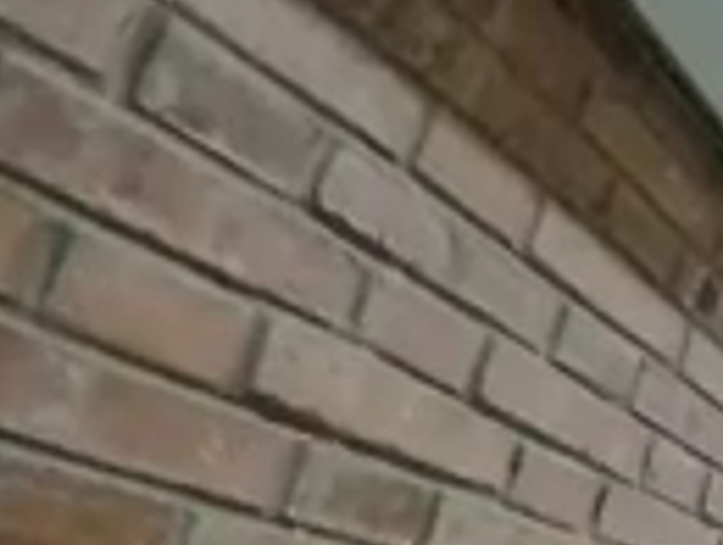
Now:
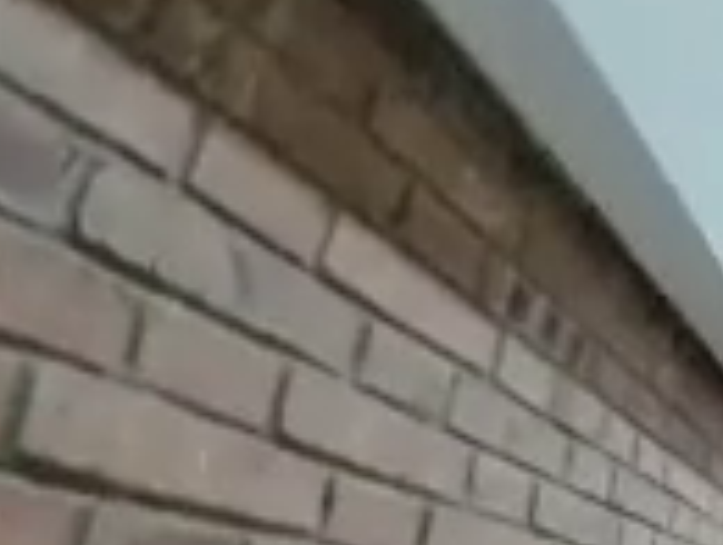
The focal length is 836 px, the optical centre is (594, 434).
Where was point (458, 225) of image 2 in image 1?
[657, 220]
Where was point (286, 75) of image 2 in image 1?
[508, 72]
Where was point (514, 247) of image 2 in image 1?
[708, 245]
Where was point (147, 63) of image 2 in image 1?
[385, 57]
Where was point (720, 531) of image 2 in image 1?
out of view
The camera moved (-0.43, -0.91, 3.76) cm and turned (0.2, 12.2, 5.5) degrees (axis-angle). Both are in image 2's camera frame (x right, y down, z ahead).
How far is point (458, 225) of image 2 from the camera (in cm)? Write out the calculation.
In image 1: (657, 220)
Lens distortion: small
With the camera's turn undone = (657, 220) rotated by (-0.2, -12.2, -5.5) degrees = (457, 225)
Disparity in x = 457 − 458 = -1 px, too small to triangulate
Depth ≈ 71.0 cm
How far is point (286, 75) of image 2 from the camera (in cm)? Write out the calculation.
In image 1: (508, 72)
Lens distortion: too large to triangulate
Depth ≈ 51.2 cm
